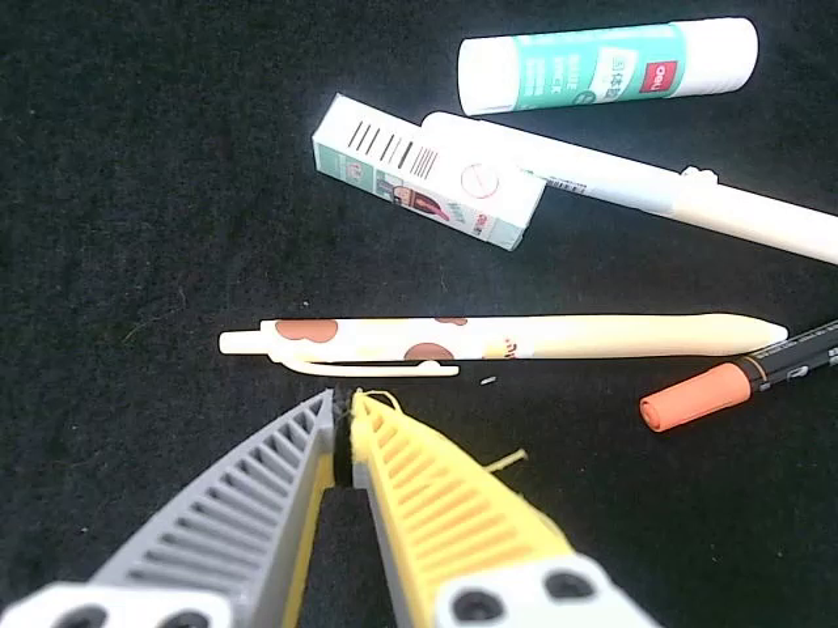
The distance from the camera to the orange marker comes out to 155 mm.
For the boxed eraser, the width is 21 mm.
In this image, the depth of the cream spotted pen at pixel <524, 338> is roughly 155 mm.
The distance separating the cream spotted pen at pixel <524, 338> and the orange marker at pixel <733, 385> is roughly 56 mm.
